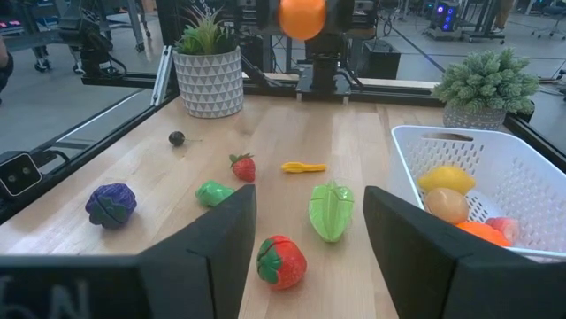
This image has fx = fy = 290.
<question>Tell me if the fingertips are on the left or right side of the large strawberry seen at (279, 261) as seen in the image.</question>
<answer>Right</answer>
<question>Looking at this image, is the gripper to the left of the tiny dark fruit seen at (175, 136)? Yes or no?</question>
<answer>No</answer>
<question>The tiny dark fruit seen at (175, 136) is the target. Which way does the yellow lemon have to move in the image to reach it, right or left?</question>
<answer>Left</answer>
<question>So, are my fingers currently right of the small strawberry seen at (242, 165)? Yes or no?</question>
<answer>Yes</answer>
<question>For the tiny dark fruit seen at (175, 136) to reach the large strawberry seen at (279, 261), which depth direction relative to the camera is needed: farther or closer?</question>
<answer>Closer</answer>
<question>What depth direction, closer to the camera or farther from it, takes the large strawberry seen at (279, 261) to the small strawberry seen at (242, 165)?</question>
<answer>Farther</answer>
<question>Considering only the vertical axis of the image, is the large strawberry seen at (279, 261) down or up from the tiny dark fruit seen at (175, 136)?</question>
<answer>Down</answer>
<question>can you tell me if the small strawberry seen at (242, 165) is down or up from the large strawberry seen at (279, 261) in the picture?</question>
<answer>Up</answer>
